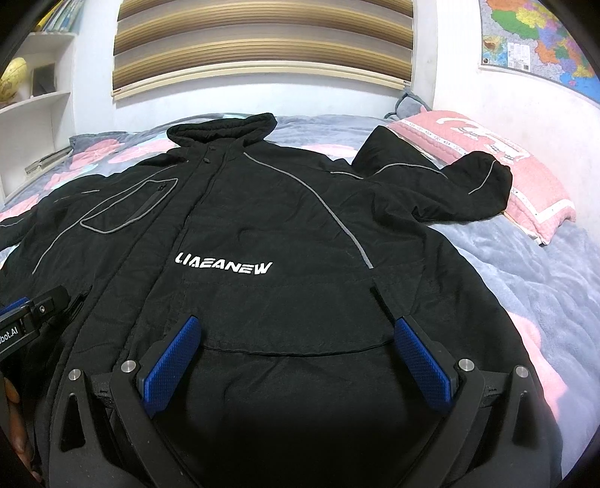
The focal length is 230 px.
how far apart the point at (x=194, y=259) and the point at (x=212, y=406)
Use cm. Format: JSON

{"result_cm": 10.8}

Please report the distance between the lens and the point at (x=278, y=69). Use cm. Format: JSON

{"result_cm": 72.0}

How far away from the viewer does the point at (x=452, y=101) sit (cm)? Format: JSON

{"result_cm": 68.9}

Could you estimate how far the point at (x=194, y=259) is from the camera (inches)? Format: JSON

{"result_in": 6.4}

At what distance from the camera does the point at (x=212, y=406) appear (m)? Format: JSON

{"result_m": 0.086}

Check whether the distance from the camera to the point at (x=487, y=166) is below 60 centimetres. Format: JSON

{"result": true}

